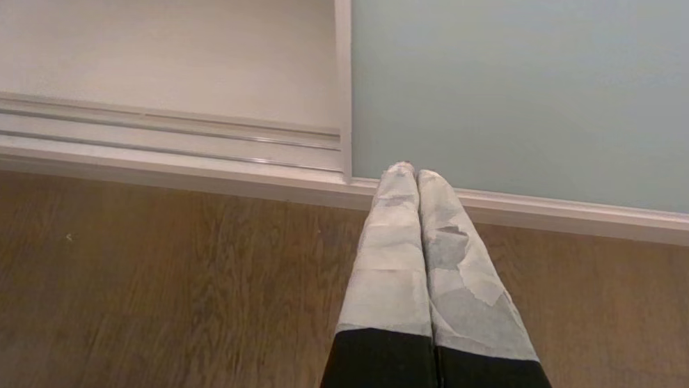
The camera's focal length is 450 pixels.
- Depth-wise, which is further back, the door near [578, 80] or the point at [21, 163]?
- The point at [21, 163].
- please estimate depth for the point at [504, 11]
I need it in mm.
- 403 mm.
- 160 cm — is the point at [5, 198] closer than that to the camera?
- Yes.
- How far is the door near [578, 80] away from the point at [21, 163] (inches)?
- 33.4 in.
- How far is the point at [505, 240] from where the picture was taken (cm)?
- 72.7 cm.
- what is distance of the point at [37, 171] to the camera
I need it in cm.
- 78.8 cm.
